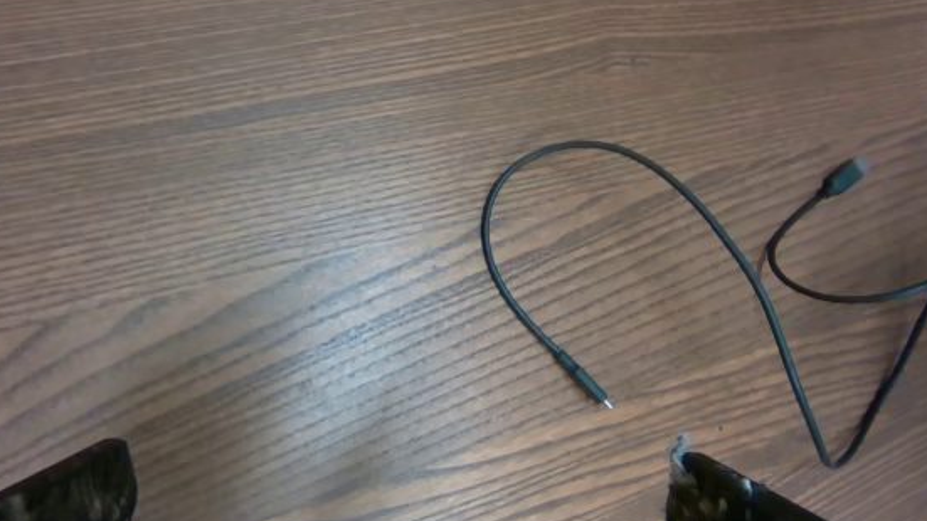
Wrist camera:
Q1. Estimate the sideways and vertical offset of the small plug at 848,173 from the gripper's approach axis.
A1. Right by 0.308 m, down by 0.027 m.

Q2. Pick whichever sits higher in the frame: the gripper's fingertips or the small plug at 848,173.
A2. The small plug at 848,173.

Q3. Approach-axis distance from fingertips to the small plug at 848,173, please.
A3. Around 0.306 m.

